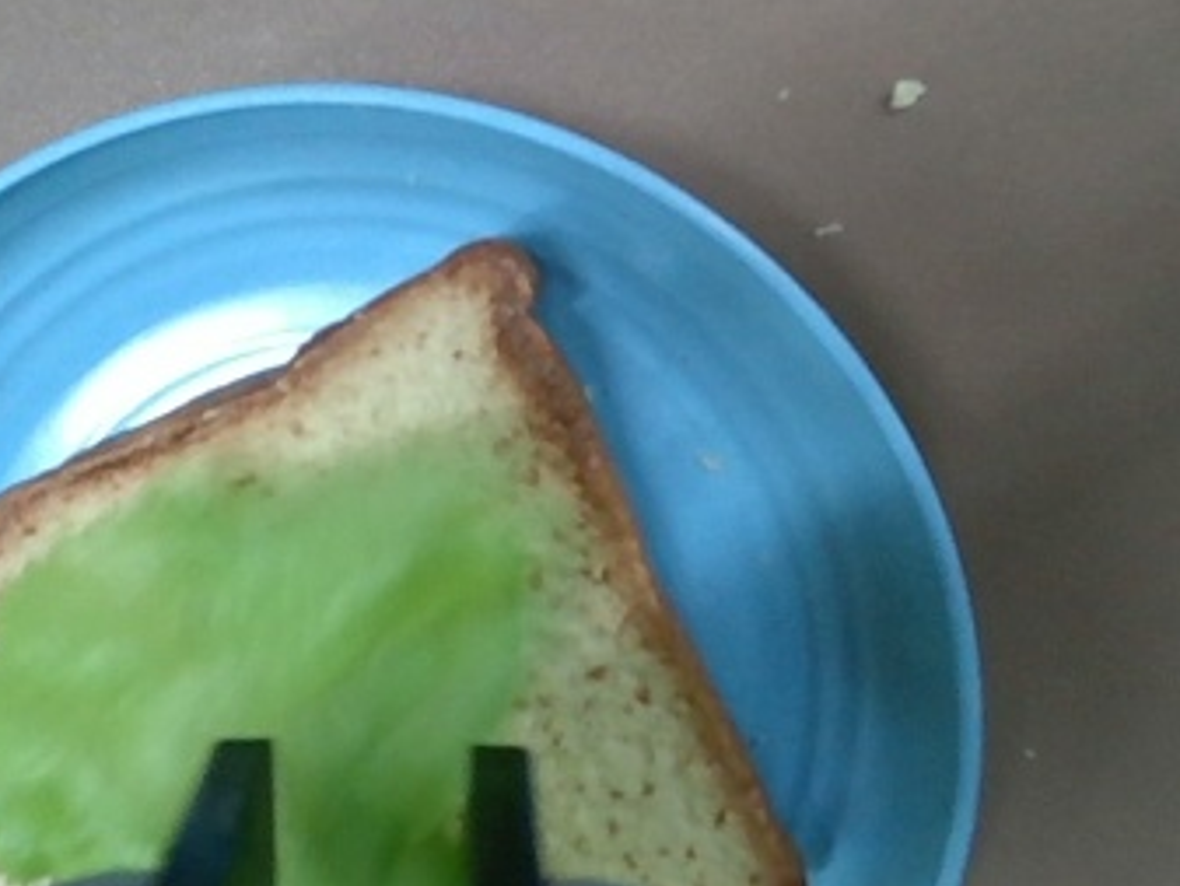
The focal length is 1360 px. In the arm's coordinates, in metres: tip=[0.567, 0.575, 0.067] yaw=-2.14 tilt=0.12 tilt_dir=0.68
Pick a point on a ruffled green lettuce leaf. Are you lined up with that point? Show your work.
Ruffled green lettuce leaf: pixel (264, 642)
Going straight down, the gripper lands at: (413, 728)
Gap right in the image ≈ -0.023 m
Gap up in the image ≈ 0.012 m
Image right, in the arm's axes = (cos(yaw), sin(yaw)) = (cos(-2.14), sin(-2.14)) = (-0.539, -0.842)
Image up, in the arm's axes = (-sin(yaw), cos(yaw)) = (0.842, -0.539)
Move = gap right · image right + gap up · image up = -0.023 · (-0.539, -0.842) + 0.012 · (0.842, -0.539) = (0.023, 0.013) m
New position = tip + move = (0.567, 0.575) + (0.023, 0.013) = (0.590, 0.588) m
Length of the move = √(0.023² + 0.013²) = 0.026 m
Lined up (within 0.02 m)? 0.026 ≥ 0.02, so no
